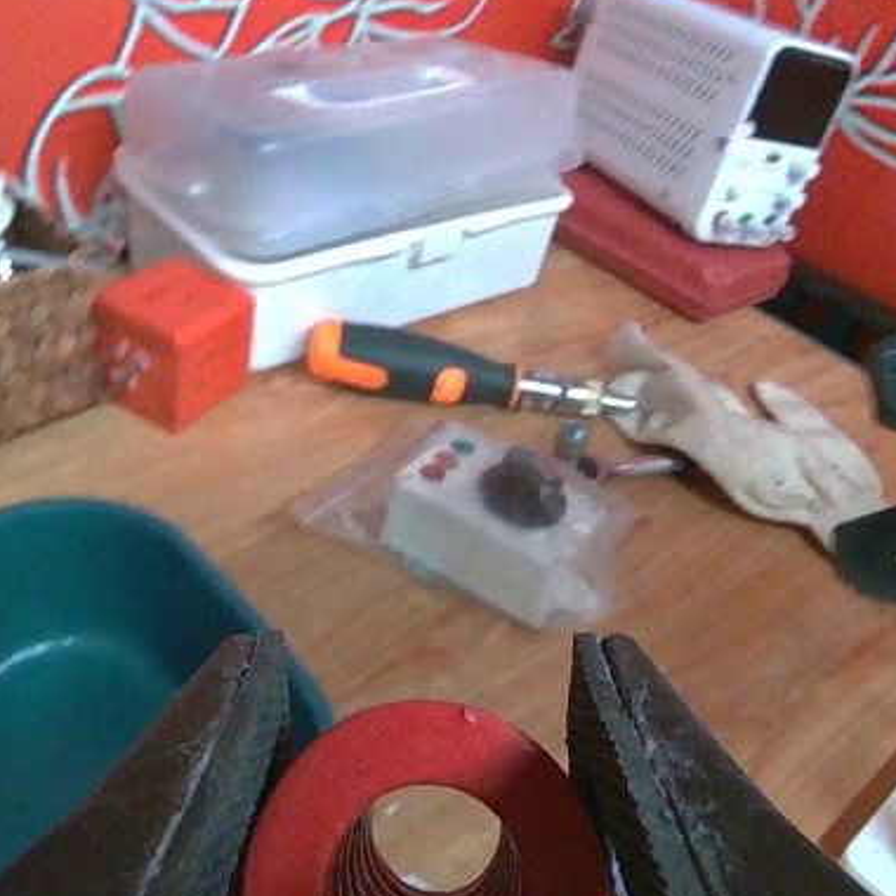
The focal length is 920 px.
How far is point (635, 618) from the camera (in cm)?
41.0
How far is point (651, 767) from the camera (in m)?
0.064
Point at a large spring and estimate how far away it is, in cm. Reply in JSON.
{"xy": [420, 828], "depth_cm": 31.3}
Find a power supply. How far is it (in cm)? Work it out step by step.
Pixel: (713, 102)
Endpoints: (662, 212), (735, 13)
Size in the image = sqrt((735 - 662)^2 + (212 - 13)^2) = 212 px
Physical size: about 14.2 cm
Distance from the camera = focal length * physical size / size in the image = 920 * 14.2 / 212 = 61.6 cm
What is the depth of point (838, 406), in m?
0.590
